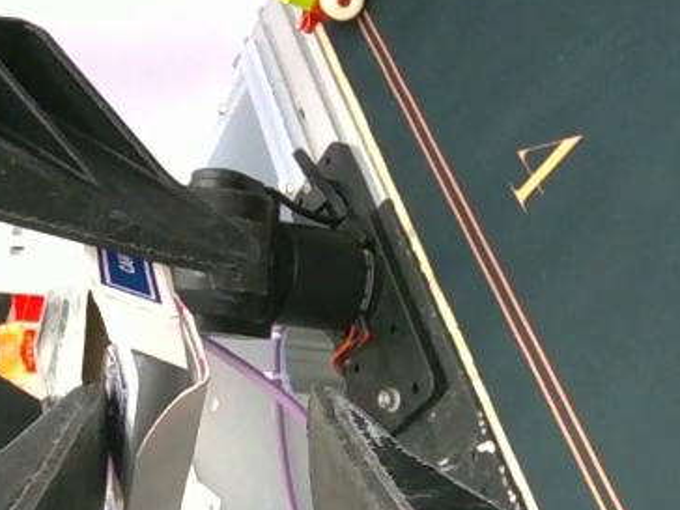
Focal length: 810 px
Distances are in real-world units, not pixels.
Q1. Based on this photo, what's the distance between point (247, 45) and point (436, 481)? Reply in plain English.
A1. The actual distance between point (247, 45) and point (436, 481) is close to 651 millimeters.

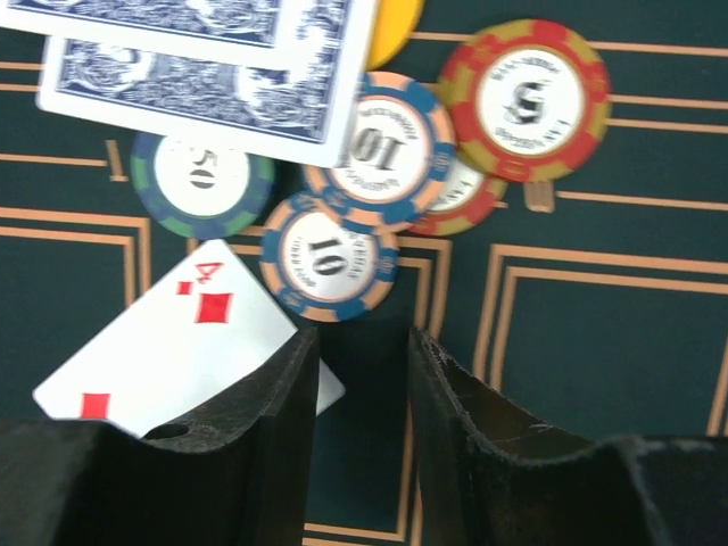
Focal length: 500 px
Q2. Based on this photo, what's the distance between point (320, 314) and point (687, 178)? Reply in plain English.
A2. The actual distance between point (320, 314) and point (687, 178) is close to 110 millimeters.

